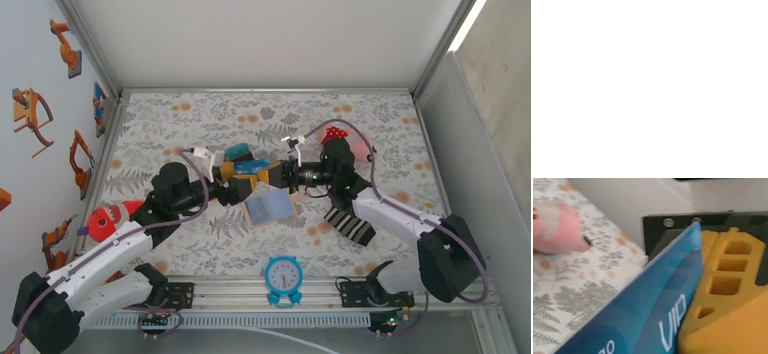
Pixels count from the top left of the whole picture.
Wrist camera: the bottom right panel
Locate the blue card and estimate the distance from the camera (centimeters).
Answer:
[625,344], 7.8 centimeters

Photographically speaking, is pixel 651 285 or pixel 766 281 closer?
pixel 651 285

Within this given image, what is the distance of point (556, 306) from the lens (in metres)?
0.459

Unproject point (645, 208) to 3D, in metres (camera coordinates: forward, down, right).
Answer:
(0.841, -0.153, -0.015)

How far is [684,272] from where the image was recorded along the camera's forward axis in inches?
4.36

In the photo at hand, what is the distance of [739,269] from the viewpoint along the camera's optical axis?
0.425 feet

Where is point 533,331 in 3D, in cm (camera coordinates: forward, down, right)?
(40.1, 8.7, -15.4)

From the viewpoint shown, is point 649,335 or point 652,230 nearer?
point 649,335

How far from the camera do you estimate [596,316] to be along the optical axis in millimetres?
67

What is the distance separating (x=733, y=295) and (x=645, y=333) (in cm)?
4.8

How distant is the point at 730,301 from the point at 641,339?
0.040m

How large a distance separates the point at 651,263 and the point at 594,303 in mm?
441

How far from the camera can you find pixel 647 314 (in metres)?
0.088

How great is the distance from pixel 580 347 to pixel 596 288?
495 millimetres

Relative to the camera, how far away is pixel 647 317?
8.8cm

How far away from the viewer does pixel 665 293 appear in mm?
98

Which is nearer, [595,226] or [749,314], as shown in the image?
[749,314]

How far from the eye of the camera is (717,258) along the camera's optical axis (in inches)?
5.16
